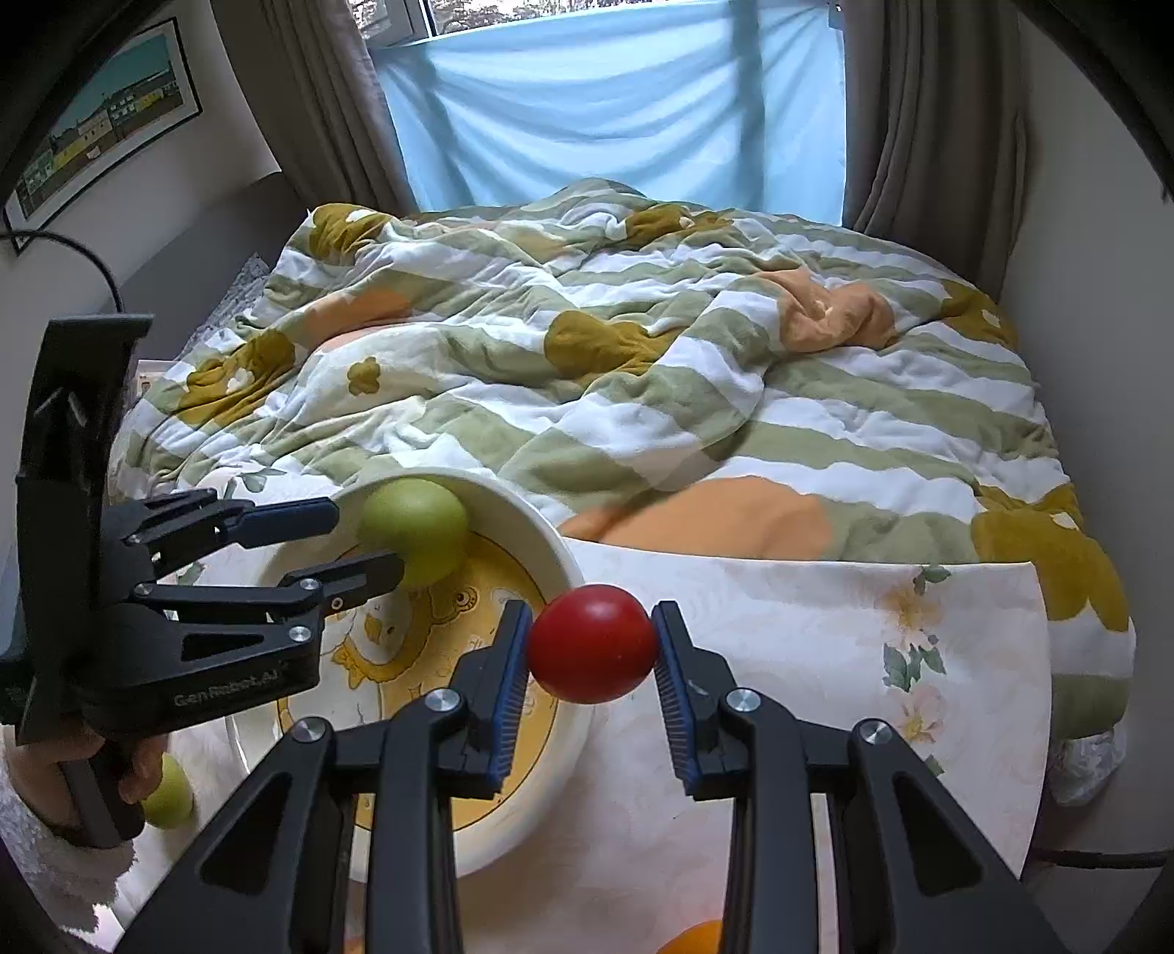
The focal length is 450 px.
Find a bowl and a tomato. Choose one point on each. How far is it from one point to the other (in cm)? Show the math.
Bowl: at (389, 650), depth ~ 19.9 cm
Tomato: at (593, 647), depth ~ 10.2 cm
Gap across the image ~ 10.7 cm
Depth gap = 19.9 - 10.2 = 9.7 cm
Total distance = sqrt(gap across the image**2 + depth gap**2) = sqrt(10.7**2 + 9.7**2) = 14.4 cm
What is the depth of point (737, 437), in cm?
48.5
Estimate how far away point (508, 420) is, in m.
0.55
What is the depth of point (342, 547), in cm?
23.0
